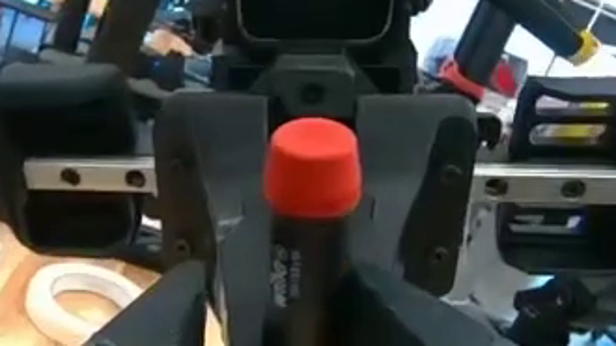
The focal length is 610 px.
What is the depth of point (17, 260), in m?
0.588
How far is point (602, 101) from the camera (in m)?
0.160
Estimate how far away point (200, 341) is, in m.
0.098
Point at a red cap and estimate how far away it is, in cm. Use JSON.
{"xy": [312, 161], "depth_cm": 8.8}
